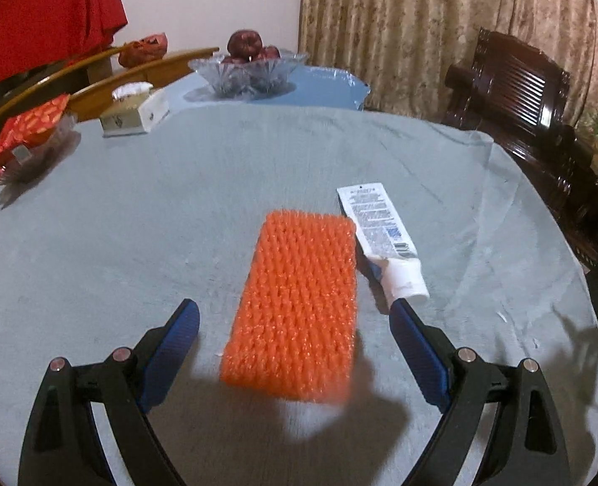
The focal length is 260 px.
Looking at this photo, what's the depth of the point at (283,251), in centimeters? 17.1 cm
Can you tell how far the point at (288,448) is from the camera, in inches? 4.0 in
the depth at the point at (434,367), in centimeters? 6.8 cm
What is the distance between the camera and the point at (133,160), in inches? 11.4 in
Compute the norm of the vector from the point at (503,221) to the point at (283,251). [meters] 0.250 m
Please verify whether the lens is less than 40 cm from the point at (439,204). Yes
